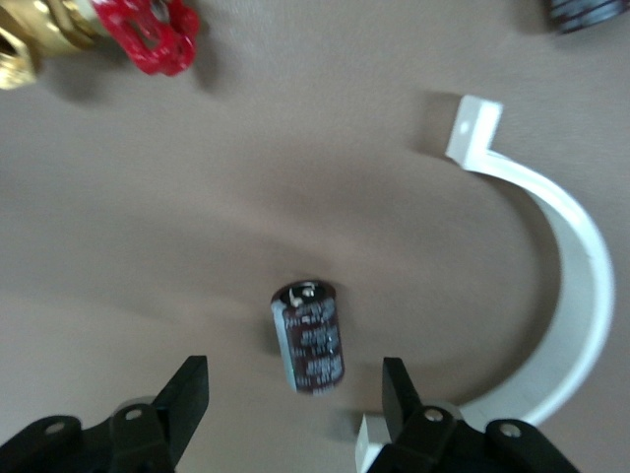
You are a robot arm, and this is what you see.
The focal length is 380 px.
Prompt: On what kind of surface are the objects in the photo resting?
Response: The objects are resting on a plain greyish-brown surface.

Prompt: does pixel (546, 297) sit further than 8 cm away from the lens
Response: Yes

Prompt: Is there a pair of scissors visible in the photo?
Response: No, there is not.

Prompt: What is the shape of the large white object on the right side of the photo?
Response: It is a curved, C-shaped arc with a flat tab at its upper end.

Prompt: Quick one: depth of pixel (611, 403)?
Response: 21.6 cm

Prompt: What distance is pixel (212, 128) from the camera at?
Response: 16.3 cm

